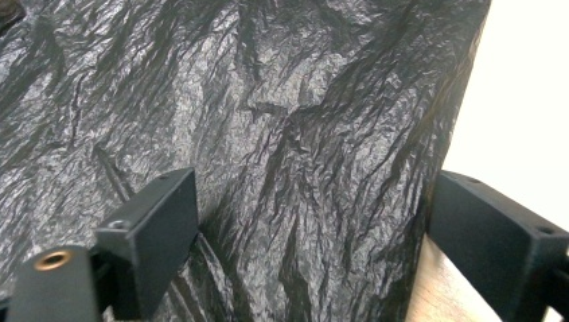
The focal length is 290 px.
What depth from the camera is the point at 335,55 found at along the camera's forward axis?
0.14m

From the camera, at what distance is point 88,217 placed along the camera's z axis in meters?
0.11

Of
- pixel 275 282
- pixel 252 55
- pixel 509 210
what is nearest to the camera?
pixel 509 210

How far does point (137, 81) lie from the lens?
0.13 metres

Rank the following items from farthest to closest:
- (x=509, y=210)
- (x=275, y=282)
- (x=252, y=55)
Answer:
(x=252, y=55) → (x=275, y=282) → (x=509, y=210)

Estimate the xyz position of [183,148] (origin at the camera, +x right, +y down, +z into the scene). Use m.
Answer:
(-0.041, -0.005, 0.118)

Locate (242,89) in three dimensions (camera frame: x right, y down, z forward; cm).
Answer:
(-1.9, -3.2, 13.0)

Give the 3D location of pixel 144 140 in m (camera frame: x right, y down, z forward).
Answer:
(-0.057, -0.008, 0.119)

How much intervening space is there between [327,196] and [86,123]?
10.4cm

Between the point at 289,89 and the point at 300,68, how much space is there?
0.043 ft

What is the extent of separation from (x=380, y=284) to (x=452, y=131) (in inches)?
2.81

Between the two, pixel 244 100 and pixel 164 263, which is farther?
pixel 244 100

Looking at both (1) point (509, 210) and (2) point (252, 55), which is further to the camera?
(2) point (252, 55)

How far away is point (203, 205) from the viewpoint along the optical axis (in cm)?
11.1

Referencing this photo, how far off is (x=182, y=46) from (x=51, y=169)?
76 millimetres

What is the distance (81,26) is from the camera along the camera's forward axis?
0.472ft

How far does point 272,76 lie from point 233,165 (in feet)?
0.15

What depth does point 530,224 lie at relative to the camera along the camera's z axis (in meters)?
0.06

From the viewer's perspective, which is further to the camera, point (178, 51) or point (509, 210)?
point (178, 51)

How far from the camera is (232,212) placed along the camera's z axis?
11.0 centimetres

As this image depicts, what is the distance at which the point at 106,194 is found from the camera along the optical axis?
0.11 meters

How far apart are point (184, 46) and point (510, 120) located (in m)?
0.15

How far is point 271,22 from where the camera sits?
5.73 inches
